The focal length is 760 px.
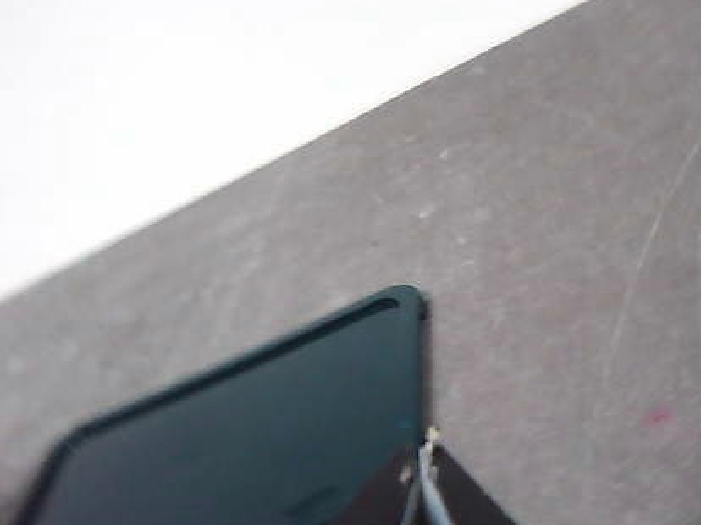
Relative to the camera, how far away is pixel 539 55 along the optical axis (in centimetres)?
64.5

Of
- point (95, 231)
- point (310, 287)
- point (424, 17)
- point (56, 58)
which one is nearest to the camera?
point (310, 287)

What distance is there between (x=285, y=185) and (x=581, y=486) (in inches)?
19.76

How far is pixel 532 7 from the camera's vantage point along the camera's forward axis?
713 millimetres

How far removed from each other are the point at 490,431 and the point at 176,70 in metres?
0.570

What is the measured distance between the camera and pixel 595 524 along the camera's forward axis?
248 mm

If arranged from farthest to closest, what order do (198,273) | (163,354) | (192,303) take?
(198,273) > (192,303) > (163,354)

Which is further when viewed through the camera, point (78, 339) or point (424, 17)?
point (424, 17)

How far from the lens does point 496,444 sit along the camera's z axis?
303 millimetres

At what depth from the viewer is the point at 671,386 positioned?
278 millimetres

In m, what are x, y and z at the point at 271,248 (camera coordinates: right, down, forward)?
(-0.061, -0.011, 0.610)

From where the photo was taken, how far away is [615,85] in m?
0.520

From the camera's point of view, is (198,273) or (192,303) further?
(198,273)

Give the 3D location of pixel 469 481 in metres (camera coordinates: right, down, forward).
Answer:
(0.018, 0.033, 0.110)

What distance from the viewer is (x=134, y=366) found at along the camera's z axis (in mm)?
557

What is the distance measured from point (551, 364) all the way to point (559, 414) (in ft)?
0.100

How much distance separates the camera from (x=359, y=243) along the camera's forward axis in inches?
20.84

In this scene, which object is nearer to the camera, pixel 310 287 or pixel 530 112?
pixel 310 287

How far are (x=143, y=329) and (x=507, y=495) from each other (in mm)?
399

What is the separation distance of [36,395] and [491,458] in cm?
43.6

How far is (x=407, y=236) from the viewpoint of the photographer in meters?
0.501

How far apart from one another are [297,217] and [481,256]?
23.8 cm

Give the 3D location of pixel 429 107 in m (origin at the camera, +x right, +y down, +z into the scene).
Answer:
(0.070, -0.137, 0.686)
